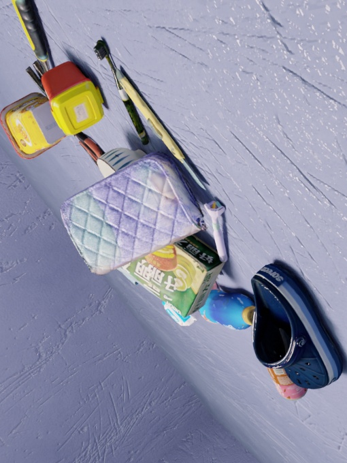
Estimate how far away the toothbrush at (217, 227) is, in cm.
94.1
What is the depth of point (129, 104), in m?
0.857
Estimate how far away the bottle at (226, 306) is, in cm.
111.0
